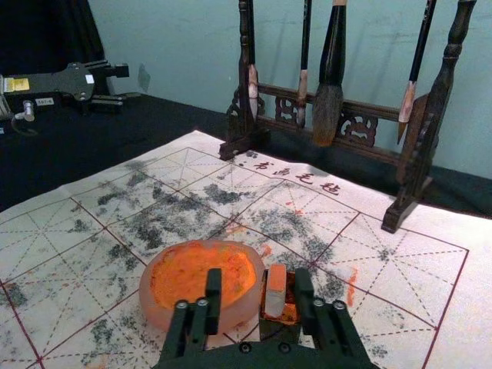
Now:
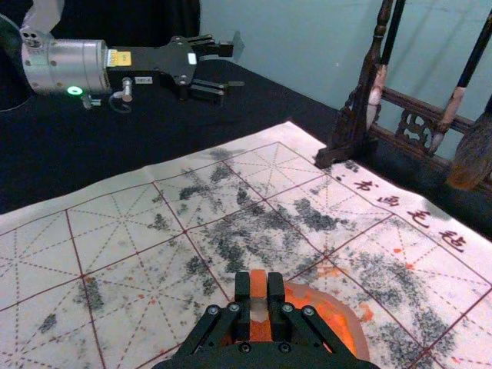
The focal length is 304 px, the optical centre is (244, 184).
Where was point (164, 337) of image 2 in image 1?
[92, 309]
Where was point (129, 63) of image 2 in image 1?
[27, 87]
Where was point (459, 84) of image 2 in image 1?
[302, 68]
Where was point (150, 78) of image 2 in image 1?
[51, 99]
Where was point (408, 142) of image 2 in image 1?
[286, 122]
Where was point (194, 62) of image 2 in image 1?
[91, 81]
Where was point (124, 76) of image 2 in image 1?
[25, 99]
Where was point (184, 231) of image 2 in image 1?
[105, 228]
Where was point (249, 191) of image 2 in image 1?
[163, 187]
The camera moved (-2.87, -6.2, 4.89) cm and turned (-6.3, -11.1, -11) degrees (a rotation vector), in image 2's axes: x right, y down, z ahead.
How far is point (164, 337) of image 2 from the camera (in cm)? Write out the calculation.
Same point in image 1: (92, 309)
Lens distortion: small
With the camera's turn undone = (92, 309) rotated by (6.3, 11.1, 11) degrees = (148, 241)
Parallax in y = 241 - 337 = -96 px
Pixels from centre = 241 - 184 = 57 px
Depth = (focal length * move down - pixels from centre * move ahead) / parallax = (304 * (-6.2) - 57 * 4.89) / (-96) = (-1884.8 - 278.73) / (-96) = -2163.53 / (-96) = 22.5 cm
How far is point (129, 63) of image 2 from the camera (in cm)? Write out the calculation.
Same point in image 1: (27, 87)
Lens distortion: small
With the camera's turn undone = (27, 87) rotated by (6.3, 11.1, 11) degrees = (121, 29)
Parallax in y = 29 - 63 = -34 px
Pixels from centre = 29 - 184 = -155 px
Depth = (focal length * move down - pixels from centre * move ahead) / parallax = (304 * (-6.2) - (-155) * 4.89) / (-34) = (-1884.8 - (-757.95)) / (-34) = -1126.85 / (-34) = 33.1 cm
